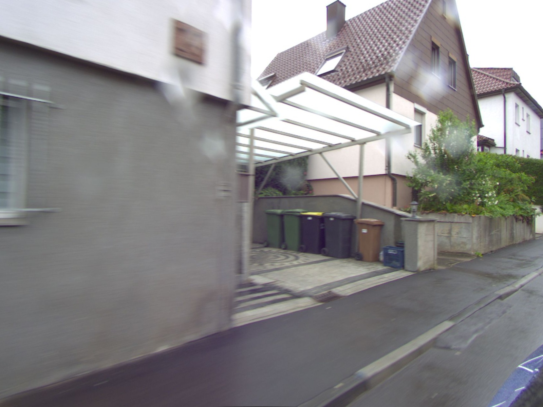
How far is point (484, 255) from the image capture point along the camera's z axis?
8992 millimetres

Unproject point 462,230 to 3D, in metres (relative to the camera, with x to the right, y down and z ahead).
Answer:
(5.32, 0.72, 9.62)

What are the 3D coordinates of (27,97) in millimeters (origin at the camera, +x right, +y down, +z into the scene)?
(-1750, -731, 2348)

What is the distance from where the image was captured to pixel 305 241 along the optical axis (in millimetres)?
8813

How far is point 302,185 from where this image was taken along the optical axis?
1240 cm

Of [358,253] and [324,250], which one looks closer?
[358,253]

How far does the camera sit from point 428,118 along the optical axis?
1224cm

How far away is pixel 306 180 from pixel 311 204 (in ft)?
10.5

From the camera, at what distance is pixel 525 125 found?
22482 mm

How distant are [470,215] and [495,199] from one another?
5.82 ft

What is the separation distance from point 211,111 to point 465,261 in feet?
24.3

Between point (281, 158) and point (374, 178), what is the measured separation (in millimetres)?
3267

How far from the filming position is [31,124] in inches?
92.7

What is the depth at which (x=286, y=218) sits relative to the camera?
932cm

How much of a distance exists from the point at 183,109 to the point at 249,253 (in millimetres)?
5531

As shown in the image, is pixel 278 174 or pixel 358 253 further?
pixel 278 174

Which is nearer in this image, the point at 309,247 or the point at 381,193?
the point at 309,247

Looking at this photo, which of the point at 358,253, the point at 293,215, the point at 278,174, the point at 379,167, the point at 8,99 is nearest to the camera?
the point at 8,99

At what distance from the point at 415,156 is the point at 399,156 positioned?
0.59 meters

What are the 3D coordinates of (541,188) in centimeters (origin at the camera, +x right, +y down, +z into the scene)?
(1357, -74, 1745)

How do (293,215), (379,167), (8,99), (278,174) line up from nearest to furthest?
(8,99)
(293,215)
(379,167)
(278,174)

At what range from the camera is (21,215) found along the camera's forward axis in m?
2.36

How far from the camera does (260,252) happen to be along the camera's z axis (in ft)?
28.0
